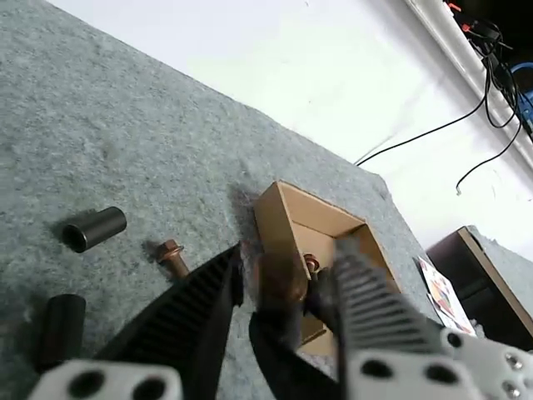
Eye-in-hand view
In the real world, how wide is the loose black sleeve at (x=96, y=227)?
1.8 centimetres

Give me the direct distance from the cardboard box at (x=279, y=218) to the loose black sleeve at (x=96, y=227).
16.1 centimetres

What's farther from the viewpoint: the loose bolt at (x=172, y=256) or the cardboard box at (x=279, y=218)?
the cardboard box

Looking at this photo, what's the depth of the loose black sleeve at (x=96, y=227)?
22.1 centimetres

